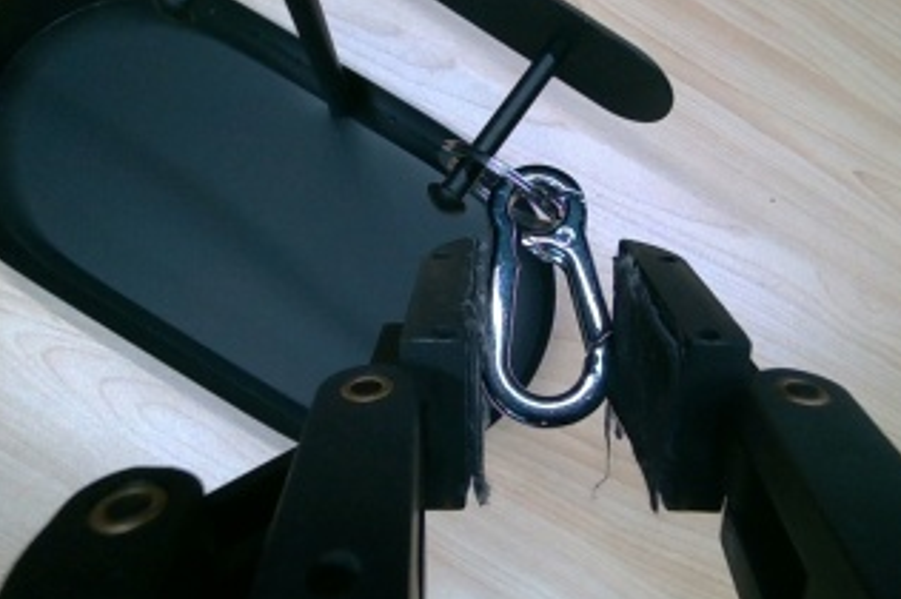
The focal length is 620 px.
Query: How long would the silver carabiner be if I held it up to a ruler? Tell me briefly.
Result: Best guess, 0.039m.
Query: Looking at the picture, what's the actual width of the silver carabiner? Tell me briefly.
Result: My estimate is 0.018m.
